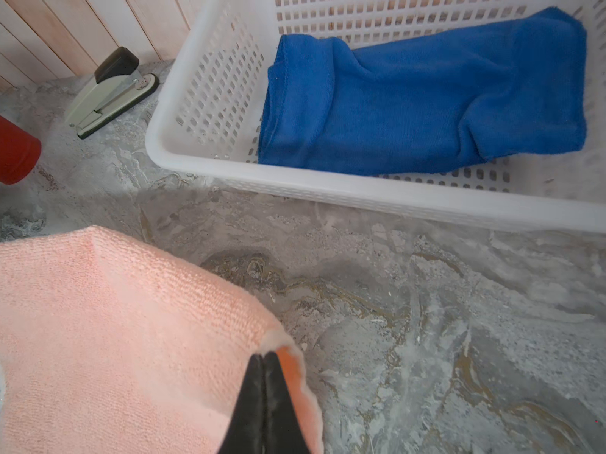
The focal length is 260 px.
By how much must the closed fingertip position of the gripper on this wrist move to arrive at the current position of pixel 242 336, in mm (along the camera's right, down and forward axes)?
(-8, -8, 6)

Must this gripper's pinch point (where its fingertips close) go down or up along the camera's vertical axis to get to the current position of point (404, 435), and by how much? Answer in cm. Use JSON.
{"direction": "down", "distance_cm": 9.5}

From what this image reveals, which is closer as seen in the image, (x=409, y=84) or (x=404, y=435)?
(x=404, y=435)

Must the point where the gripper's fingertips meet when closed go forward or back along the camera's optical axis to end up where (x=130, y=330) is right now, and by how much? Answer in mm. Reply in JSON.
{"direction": "forward", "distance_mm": 64}

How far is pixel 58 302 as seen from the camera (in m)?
0.16

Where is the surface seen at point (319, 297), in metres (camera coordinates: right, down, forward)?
(0.013, 0.062, 0.243)

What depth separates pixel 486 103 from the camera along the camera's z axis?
0.795ft

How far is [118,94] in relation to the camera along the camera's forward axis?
0.35m

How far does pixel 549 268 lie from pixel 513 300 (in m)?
0.04

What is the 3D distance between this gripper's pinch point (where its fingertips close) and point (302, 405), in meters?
0.03

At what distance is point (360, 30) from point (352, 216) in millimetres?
198

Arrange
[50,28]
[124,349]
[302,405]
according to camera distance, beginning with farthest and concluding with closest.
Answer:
1. [50,28]
2. [124,349]
3. [302,405]

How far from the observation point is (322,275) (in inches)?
9.82

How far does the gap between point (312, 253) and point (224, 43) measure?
0.23 m

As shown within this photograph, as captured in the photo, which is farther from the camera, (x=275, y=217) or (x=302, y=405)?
(x=275, y=217)

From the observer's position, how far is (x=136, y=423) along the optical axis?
7.75 inches

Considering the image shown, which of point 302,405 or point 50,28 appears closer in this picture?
point 302,405

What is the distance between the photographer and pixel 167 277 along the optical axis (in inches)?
4.62

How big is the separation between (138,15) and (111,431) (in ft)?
1.62

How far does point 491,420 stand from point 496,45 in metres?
0.28

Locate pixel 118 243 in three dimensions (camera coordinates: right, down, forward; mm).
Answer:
(-107, 9, 132)

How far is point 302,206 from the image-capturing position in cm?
27.4

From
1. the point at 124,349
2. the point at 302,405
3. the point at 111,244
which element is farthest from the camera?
the point at 124,349

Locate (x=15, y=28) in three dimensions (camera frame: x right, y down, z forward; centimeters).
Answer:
(-48.4, -31.7, 35.1)

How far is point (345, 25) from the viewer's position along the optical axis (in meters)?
0.29

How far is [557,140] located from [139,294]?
30.2 centimetres

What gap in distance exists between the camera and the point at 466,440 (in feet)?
0.66
